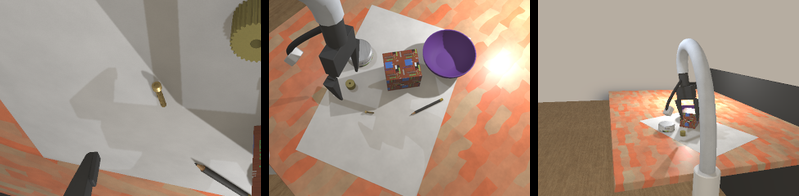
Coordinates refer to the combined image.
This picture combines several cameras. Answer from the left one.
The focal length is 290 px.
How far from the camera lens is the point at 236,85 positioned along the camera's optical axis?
8.01 inches

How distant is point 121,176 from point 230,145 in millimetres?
204

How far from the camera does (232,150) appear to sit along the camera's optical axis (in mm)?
282

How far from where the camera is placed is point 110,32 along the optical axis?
0.20m

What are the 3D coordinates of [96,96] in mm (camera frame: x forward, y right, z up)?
(273, -31, 1)

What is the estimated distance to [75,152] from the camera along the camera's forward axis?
0.40 metres

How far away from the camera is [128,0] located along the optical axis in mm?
174

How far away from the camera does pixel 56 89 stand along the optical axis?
0.28 meters

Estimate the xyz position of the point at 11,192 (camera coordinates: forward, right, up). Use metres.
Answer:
(0.694, -0.258, -0.207)

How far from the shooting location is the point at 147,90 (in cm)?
24.2

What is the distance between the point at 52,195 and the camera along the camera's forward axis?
2.054ft
